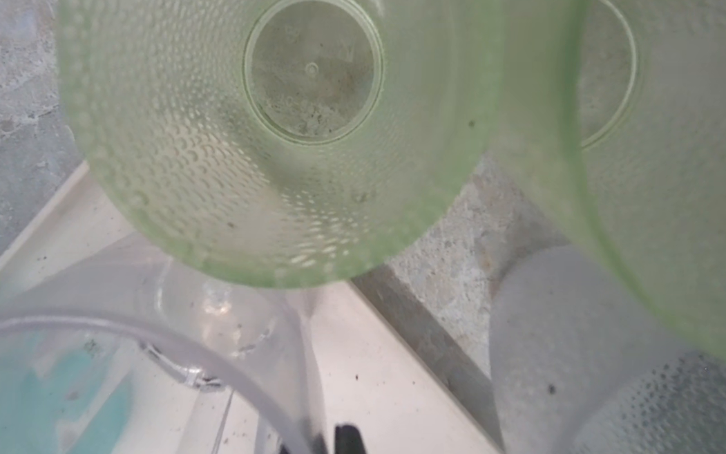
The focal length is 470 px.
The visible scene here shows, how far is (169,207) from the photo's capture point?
0.276 ft

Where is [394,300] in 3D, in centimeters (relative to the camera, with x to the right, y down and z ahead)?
(1.0, 2.4, 17.0)

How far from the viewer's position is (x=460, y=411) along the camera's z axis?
0.173 m

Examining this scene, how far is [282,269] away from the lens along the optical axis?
8.2 cm

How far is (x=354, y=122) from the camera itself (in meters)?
0.151

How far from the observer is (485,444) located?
0.588 ft

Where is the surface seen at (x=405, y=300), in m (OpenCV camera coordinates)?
(0.014, 0.024, 0.171)

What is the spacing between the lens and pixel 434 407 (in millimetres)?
178

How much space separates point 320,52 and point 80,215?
0.099 meters

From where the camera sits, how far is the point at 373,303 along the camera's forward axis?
17.0cm

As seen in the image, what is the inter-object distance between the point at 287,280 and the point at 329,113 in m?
0.082

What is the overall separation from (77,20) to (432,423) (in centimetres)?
16.4

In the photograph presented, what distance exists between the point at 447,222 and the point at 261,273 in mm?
94

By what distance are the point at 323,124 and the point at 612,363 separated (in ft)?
0.330

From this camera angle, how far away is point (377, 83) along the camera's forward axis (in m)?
0.147

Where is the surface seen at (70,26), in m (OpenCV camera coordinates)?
(-0.049, -0.031, 0.071)

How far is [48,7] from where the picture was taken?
5.53 inches

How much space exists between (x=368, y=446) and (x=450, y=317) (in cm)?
5.6
